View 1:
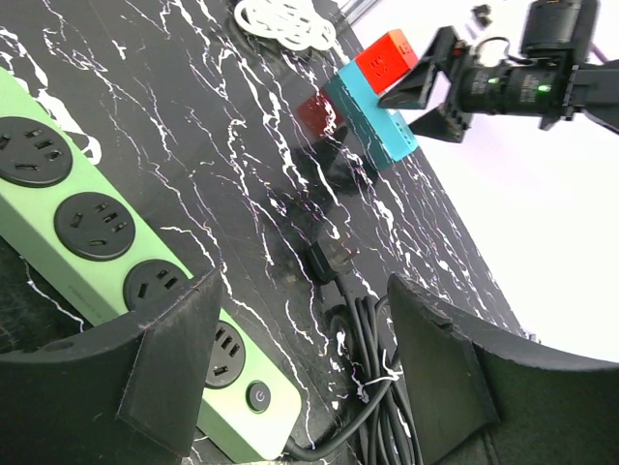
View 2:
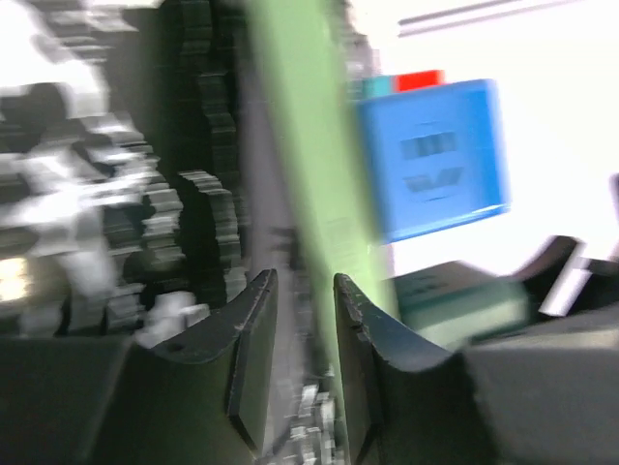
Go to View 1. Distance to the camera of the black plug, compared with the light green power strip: farther.
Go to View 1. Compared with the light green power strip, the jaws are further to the right in the image.
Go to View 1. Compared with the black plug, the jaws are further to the left in the image.
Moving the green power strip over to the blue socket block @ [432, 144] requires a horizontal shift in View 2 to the right.
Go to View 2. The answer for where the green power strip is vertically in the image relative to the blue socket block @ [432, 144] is up.
